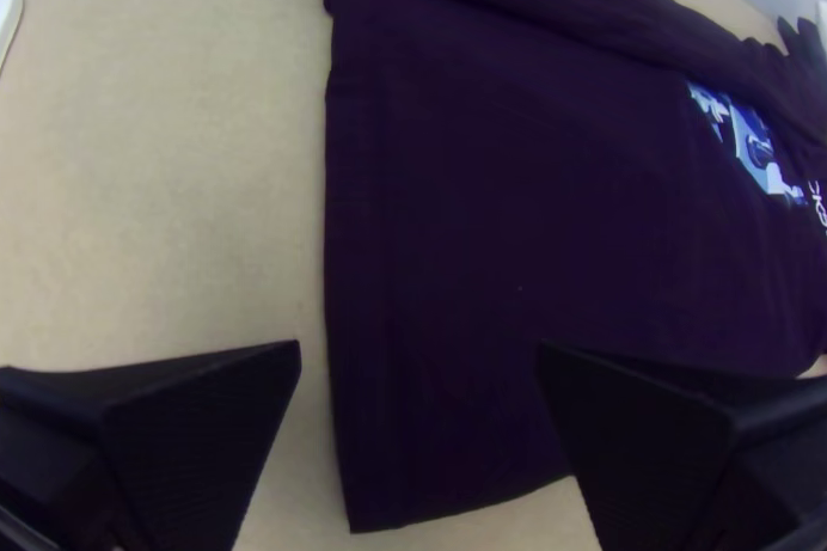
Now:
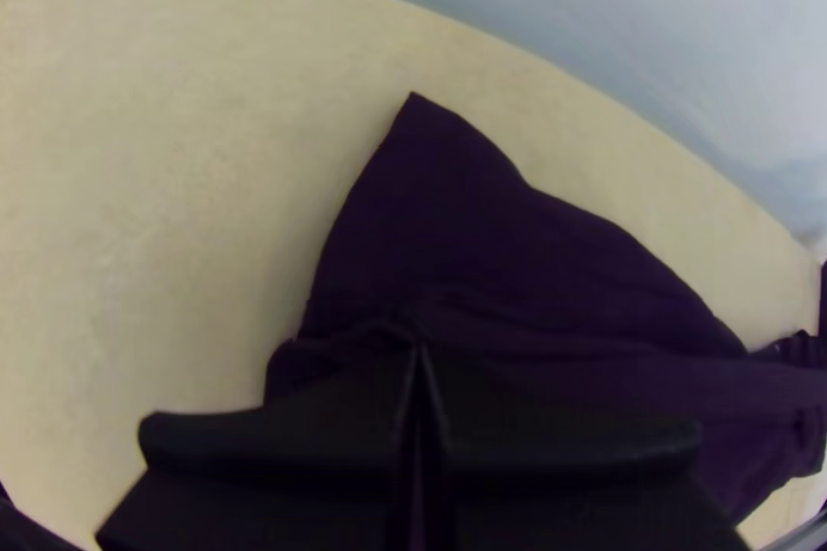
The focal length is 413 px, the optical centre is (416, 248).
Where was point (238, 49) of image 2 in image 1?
out of view
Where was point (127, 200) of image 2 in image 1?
out of view
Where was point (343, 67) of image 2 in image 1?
out of view
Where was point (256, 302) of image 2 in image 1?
out of view
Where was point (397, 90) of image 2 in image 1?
out of view
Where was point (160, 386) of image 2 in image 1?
out of view
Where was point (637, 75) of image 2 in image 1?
out of view
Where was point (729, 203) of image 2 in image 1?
out of view
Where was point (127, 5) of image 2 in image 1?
out of view
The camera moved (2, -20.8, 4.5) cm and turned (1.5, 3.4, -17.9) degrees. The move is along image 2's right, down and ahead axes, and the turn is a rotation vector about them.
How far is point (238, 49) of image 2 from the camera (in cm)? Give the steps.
Match in image 1: out of view, so can't triangulate
Estimated depth ≈ 15.1 cm
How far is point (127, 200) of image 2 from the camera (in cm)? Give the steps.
Match in image 1: out of view, so can't triangulate
Estimated depth ≈ 12.7 cm
